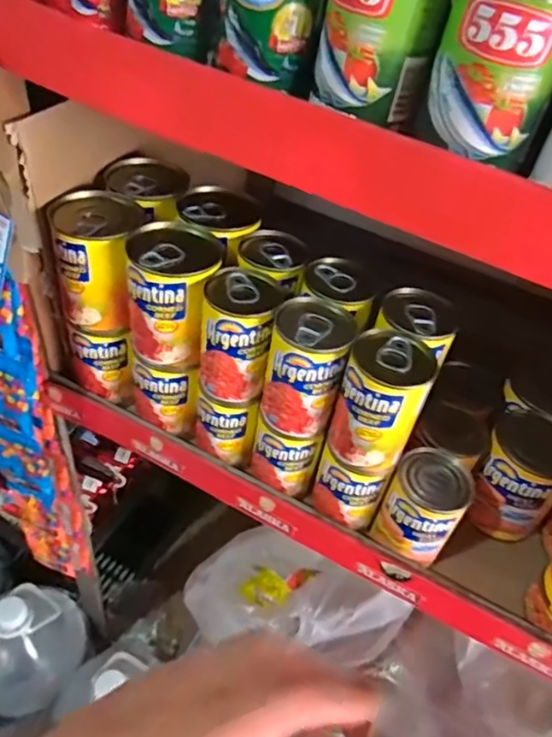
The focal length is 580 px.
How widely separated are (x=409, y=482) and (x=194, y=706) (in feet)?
0.73

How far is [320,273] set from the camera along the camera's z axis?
41.3cm

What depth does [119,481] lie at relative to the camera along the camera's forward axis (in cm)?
92.1

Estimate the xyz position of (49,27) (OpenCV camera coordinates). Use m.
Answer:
(-0.135, -0.203, 0.344)

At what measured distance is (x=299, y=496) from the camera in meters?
0.47

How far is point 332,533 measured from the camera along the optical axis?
44.0 centimetres

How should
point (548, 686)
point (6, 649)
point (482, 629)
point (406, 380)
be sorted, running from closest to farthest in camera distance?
point (406, 380)
point (482, 629)
point (548, 686)
point (6, 649)

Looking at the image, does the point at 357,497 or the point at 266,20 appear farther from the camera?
the point at 357,497

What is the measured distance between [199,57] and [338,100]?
3.47 inches

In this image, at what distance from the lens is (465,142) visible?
252 millimetres

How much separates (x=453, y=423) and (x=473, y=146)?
24.8 cm

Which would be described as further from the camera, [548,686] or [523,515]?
[548,686]

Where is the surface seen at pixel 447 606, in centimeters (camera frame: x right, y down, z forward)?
(12.4, 17.2, 41.8)

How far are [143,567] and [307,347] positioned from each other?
0.82 m

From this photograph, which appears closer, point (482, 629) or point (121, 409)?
point (482, 629)

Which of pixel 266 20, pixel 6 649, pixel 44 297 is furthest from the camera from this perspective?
pixel 6 649

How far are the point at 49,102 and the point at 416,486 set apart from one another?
366 millimetres

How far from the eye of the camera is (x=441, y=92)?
0.25 meters

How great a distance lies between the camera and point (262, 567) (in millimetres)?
922

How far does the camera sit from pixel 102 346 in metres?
0.47

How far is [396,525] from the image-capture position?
416mm

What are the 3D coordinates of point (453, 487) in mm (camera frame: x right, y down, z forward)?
(121, 81, 394)

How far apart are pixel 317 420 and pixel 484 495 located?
16.0 centimetres
